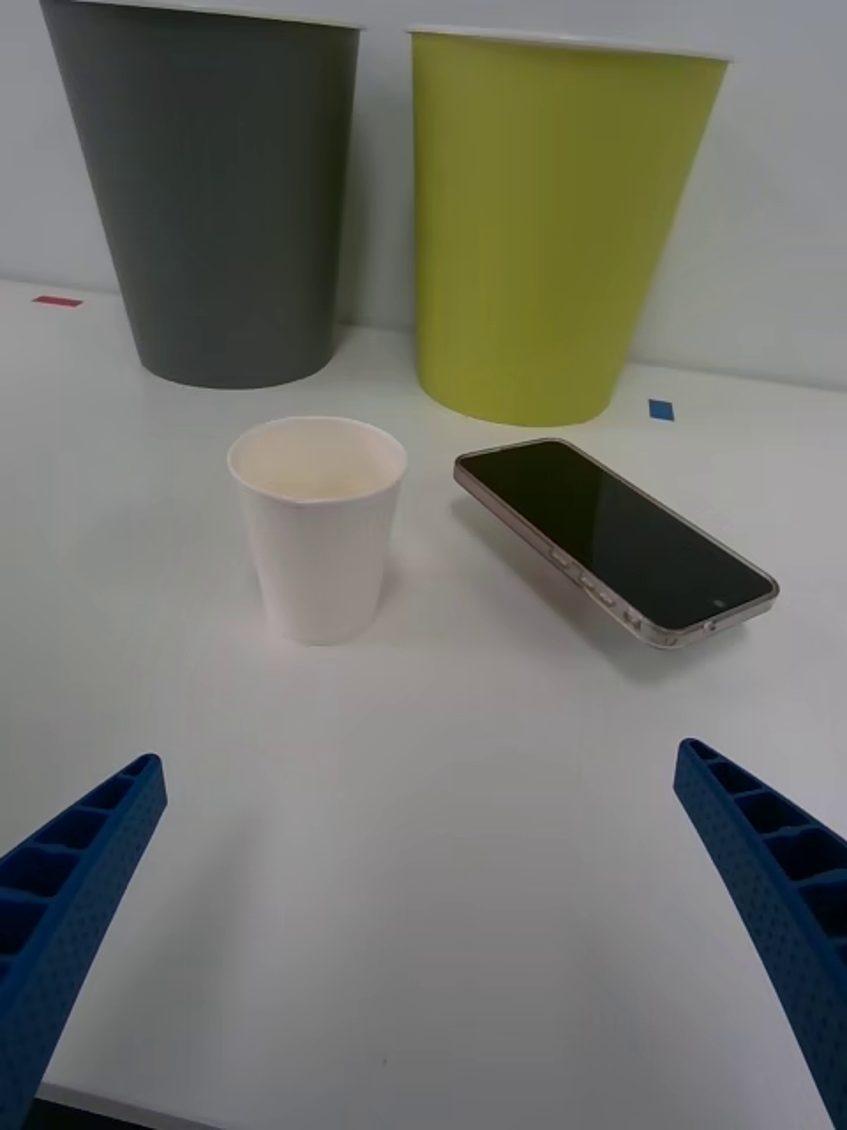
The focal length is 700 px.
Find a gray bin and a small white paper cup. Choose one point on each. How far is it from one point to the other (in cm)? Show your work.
Gray bin: pixel (217, 195), depth ≈ 43.8 cm
Small white paper cup: pixel (320, 527), depth ≈ 26.1 cm
Gap in the image plane ≈ 24.1 cm
Depth gap = 43.8 - 26.1 = 17.7 cm
Total distance = sqrt(gap in the image plane^2 + depth gap^2) = sqrt(24.1^2 + 17.7^2) = 29.9 cm
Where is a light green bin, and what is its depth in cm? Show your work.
Location: (546, 221)
Edges: (529, 427), (570, 44)
Apparent size = sqrt((570 - 529)^2 + (427 - 44)^2) = 385 px
Physical size ≈ 23.0 cm
Distance = focal length * physical size / apparent size = 700 * 23.0 / 385 = 41.8 cm
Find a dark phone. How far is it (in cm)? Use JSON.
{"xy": [614, 534], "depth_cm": 33.3}
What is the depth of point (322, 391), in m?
0.535
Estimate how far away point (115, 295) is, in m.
0.683
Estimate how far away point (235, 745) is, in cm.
26.3
